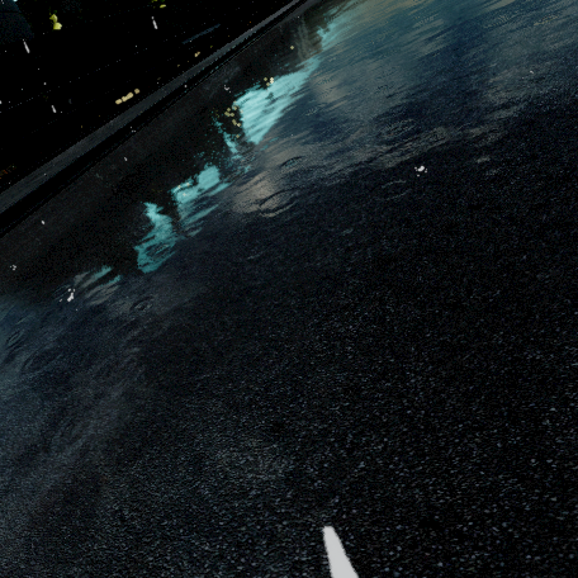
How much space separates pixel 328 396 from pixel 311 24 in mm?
14930

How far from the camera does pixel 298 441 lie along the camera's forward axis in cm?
115

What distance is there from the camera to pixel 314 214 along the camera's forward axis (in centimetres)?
229

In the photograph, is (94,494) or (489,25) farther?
(489,25)

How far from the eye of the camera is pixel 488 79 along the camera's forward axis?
9.33 feet

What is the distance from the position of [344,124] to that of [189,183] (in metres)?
1.59

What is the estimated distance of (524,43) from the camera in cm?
311

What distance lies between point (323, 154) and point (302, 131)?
88cm

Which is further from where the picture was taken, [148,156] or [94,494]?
[148,156]

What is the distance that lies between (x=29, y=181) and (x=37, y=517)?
11879 mm

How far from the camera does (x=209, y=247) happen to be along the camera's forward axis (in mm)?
2522

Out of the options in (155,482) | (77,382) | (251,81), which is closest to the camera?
(155,482)

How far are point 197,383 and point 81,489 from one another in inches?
21.0

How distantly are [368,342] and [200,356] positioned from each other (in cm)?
70

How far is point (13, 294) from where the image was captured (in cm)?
354

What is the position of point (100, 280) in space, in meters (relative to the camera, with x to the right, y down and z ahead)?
(-1.40, -0.06, 2.86)

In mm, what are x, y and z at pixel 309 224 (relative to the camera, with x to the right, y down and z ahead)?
(101, -340, 2213)

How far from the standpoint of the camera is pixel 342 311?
154 cm

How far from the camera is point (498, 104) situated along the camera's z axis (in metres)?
2.46

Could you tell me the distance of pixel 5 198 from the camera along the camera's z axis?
981 centimetres

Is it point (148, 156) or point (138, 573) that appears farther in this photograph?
point (148, 156)

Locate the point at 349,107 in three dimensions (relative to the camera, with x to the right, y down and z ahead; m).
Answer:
(0.51, -1.60, 3.74)

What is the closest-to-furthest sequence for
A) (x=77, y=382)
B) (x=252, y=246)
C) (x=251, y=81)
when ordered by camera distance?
(x=77, y=382) → (x=252, y=246) → (x=251, y=81)
